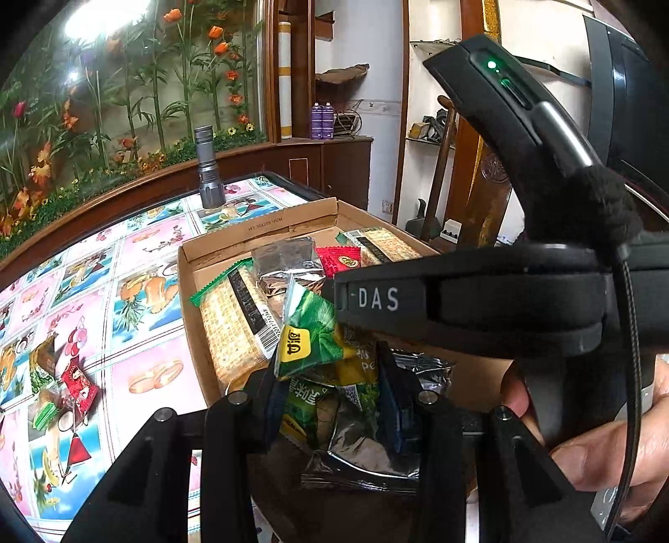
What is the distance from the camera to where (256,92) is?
1060 millimetres

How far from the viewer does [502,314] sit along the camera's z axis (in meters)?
0.037

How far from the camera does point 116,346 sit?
0.556 feet

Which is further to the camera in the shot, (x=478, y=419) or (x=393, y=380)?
(x=393, y=380)

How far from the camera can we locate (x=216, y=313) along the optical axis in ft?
0.525

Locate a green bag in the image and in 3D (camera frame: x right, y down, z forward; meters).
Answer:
(312,338), at (-0.008, 0.022, 0.095)

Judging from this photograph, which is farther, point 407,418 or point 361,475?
point 361,475

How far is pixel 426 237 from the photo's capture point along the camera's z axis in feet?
2.805

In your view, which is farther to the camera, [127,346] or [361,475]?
[127,346]

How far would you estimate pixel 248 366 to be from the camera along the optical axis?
12.2 centimetres

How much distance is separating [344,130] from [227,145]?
2.315 ft

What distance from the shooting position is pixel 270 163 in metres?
1.254

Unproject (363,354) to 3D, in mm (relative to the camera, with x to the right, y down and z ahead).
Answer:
(12, 30, 102)

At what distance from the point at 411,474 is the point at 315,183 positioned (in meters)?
1.458

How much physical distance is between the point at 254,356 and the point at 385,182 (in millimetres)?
1615

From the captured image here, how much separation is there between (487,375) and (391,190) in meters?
1.538

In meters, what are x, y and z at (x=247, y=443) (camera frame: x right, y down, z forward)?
(-0.026, 0.050, 0.064)

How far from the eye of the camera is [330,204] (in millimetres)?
318
